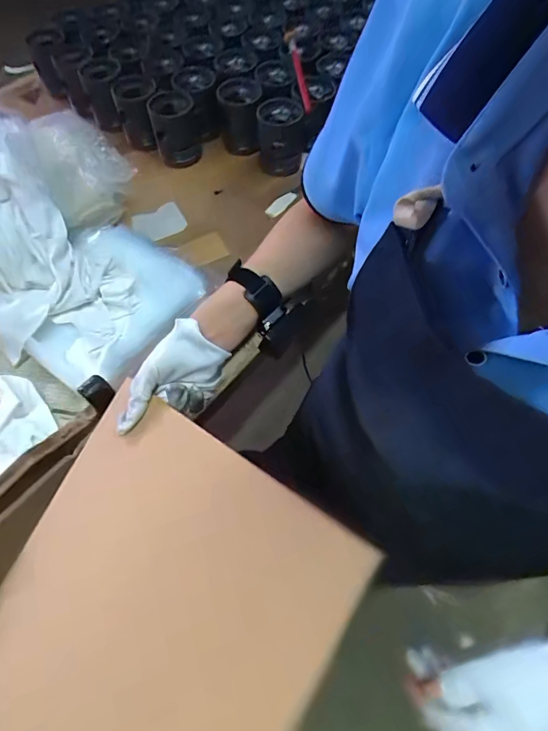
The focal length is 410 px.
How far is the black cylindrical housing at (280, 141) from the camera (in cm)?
82.8
